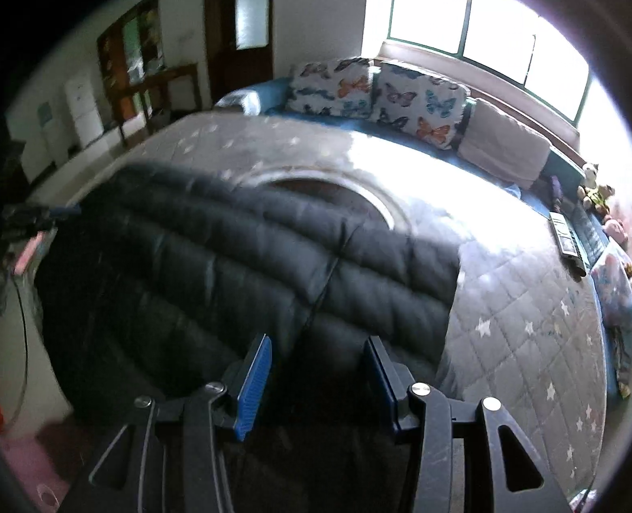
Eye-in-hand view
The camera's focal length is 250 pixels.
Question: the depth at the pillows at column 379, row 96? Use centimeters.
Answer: The camera is 141.1 centimetres from the pillows at column 379, row 96.

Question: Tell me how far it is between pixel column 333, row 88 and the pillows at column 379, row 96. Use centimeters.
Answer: My estimate is 33.4 centimetres.

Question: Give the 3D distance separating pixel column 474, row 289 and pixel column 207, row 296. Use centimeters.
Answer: Straight line: 28.9 centimetres.

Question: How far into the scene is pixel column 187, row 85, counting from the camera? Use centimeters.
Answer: Maybe 216.9 centimetres.

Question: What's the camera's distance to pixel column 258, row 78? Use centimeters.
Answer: Maybe 195.8 centimetres.

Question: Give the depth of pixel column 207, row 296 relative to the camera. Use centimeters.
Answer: Maybe 13.3 centimetres.

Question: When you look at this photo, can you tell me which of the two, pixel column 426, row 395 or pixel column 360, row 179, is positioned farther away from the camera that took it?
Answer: Pixel column 360, row 179 sits farther back.

